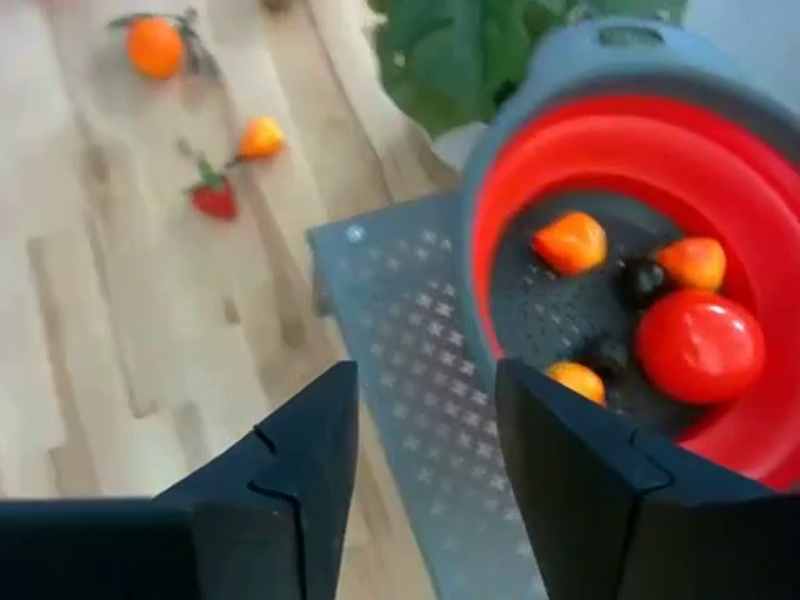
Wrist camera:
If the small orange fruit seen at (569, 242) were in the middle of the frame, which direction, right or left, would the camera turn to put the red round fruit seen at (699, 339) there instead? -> Right
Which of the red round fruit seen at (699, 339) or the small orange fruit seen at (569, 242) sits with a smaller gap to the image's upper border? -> The small orange fruit
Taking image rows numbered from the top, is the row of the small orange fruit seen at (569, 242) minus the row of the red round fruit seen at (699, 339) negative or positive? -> Negative
